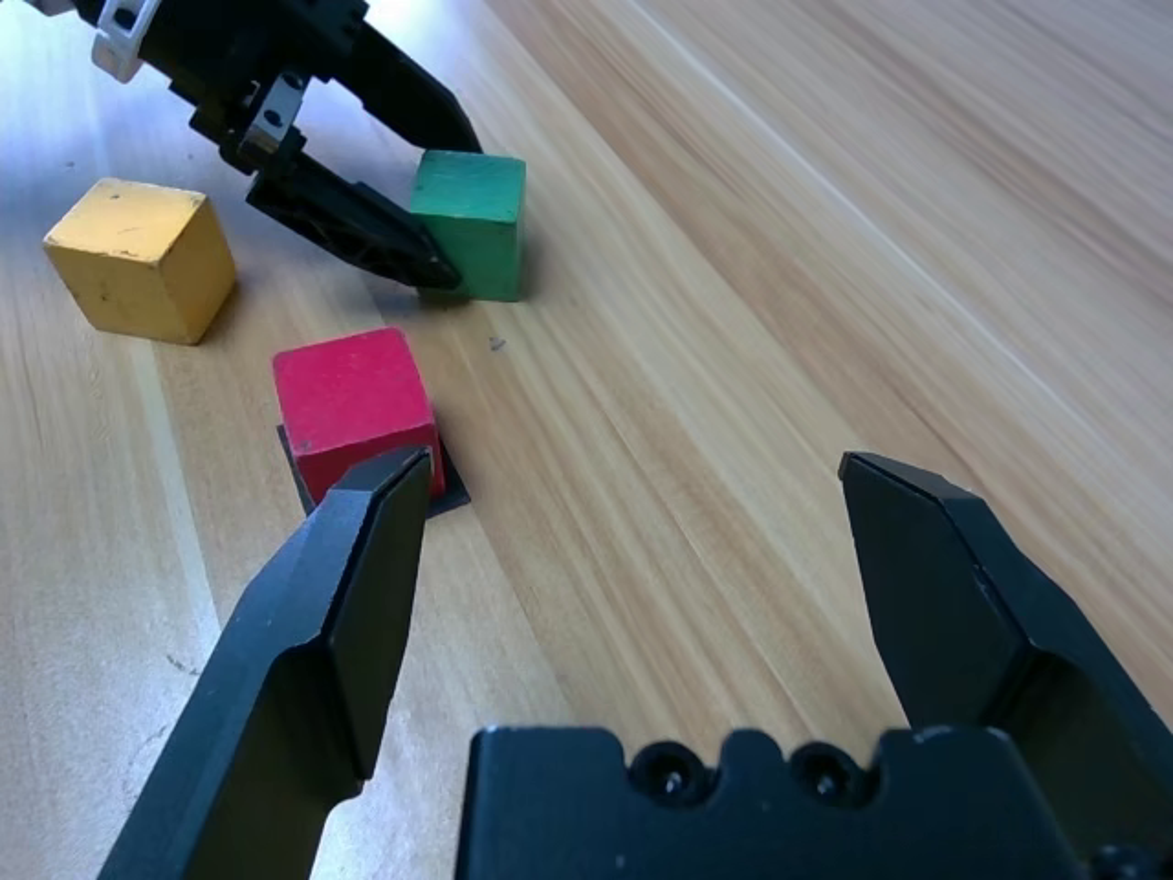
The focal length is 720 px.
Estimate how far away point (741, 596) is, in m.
0.221
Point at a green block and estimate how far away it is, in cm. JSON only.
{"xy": [470, 193], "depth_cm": 26.4}
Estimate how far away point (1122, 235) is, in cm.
34.4
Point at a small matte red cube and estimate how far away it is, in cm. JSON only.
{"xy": [352, 395], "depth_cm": 20.6}
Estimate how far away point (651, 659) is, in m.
0.208
